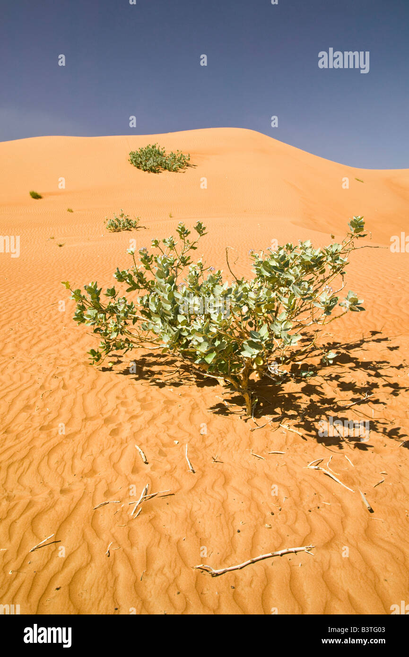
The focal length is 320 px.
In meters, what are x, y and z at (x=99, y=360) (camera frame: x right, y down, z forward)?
(-1.51, 0.46, 4.57)

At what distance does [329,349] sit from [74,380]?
3.55 m

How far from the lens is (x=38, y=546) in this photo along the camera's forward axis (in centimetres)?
219

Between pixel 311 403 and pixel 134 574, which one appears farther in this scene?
pixel 311 403

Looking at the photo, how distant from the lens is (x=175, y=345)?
11.1 feet

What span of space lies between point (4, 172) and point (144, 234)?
19.7 meters

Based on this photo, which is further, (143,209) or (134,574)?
(143,209)

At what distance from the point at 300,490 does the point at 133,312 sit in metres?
2.75

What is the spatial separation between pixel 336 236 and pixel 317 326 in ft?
44.6

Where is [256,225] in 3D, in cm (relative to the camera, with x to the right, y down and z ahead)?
(256, -507, 1568)

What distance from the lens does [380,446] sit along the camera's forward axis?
9.39 ft

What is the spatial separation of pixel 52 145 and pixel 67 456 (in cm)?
3942

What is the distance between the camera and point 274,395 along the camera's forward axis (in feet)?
12.2

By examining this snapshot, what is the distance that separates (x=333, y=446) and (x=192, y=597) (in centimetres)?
170

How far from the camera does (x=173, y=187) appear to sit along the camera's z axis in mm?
24969

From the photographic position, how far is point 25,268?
1043cm

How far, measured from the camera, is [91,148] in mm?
32250

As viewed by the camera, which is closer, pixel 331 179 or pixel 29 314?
pixel 29 314

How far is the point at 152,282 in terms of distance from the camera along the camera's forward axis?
13.1ft

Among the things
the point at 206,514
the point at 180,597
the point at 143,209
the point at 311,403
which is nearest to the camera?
the point at 180,597

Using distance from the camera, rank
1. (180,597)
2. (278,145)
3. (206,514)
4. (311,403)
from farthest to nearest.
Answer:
1. (278,145)
2. (311,403)
3. (206,514)
4. (180,597)

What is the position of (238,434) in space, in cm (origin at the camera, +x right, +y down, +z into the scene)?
(33, 104, 312)

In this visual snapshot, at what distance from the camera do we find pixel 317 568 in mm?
2000
